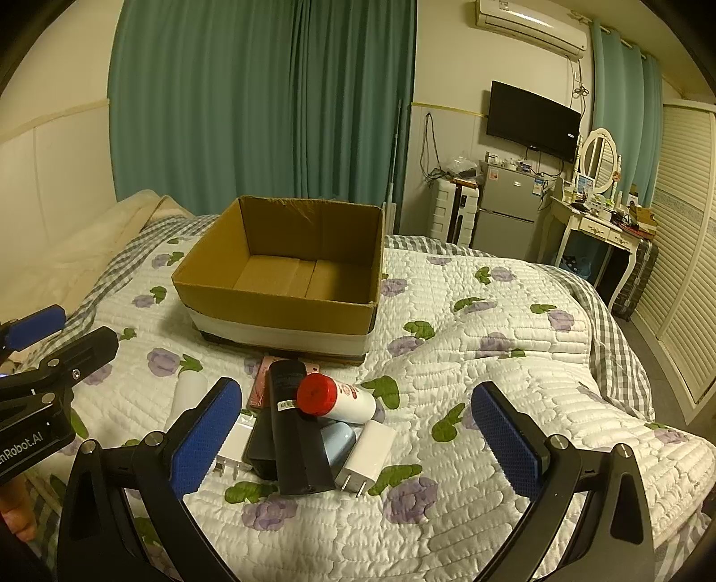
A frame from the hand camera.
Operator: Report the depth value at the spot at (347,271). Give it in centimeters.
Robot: 43.3 cm.
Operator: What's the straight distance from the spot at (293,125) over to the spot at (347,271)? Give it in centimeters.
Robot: 206.0 cm.
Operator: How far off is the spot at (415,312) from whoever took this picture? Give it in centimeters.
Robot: 38.0 cm.
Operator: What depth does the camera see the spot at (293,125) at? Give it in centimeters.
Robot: 187.8 cm.
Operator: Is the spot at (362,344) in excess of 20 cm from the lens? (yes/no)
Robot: Yes.
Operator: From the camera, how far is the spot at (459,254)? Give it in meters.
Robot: 0.502 m.
